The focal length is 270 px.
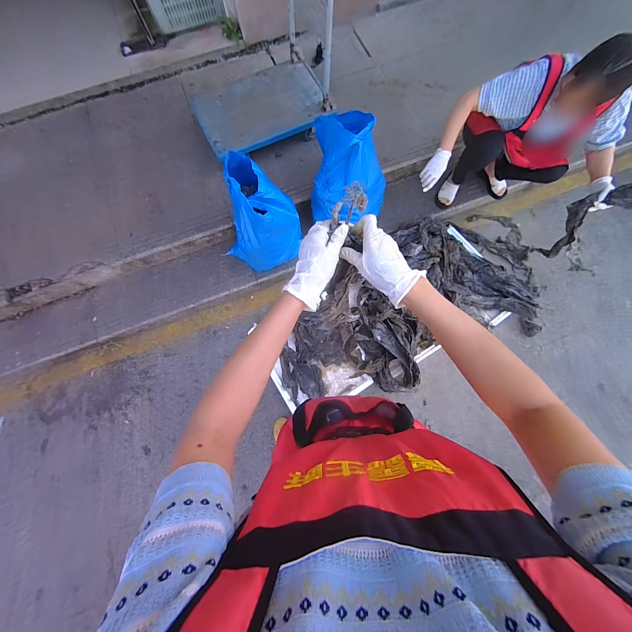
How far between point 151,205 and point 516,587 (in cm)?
185.2

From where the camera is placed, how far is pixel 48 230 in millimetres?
1463

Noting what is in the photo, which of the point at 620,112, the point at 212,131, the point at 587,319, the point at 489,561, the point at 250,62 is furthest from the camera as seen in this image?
the point at 250,62

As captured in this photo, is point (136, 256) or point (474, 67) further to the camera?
point (474, 67)

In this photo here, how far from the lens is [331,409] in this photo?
490mm

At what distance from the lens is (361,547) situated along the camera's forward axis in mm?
213

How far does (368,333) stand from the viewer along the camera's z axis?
4.694 ft

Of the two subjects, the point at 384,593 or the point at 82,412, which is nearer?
the point at 384,593

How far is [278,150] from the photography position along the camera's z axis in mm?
1565

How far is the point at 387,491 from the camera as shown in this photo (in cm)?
26.0

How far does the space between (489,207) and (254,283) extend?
155.2cm

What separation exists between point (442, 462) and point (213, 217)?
1.50 m

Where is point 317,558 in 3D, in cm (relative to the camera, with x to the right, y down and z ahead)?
(0.1, 17.3, 19.5)

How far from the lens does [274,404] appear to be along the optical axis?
1.47 metres

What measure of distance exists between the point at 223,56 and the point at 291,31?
25.26 inches

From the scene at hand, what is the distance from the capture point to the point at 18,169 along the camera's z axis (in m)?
1.53

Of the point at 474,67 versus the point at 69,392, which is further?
the point at 474,67

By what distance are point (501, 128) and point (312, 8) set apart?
953 millimetres

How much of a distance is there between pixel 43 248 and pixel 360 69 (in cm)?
210.3

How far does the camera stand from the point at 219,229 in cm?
148.8

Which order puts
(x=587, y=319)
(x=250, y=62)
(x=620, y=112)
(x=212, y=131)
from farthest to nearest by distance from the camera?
(x=250, y=62)
(x=587, y=319)
(x=212, y=131)
(x=620, y=112)

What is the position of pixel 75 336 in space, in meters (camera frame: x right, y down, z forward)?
(-1.263, 0.106, 1.440)

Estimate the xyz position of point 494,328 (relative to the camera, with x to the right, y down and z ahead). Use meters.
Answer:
(0.966, 0.068, 1.485)
